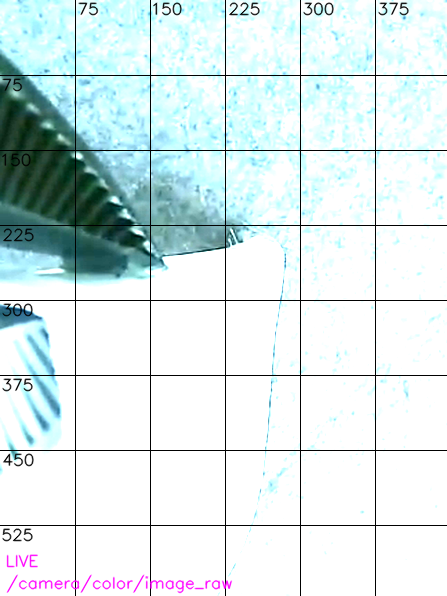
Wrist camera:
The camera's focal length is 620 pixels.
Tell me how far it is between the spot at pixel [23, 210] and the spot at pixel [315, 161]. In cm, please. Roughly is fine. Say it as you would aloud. twenty-three centimetres
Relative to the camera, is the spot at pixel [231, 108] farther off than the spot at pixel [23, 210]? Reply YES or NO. YES
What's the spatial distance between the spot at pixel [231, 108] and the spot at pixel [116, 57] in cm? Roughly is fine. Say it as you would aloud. six centimetres
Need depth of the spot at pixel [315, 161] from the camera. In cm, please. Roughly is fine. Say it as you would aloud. thirty-one centimetres
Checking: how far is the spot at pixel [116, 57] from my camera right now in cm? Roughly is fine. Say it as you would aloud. twenty-eight centimetres
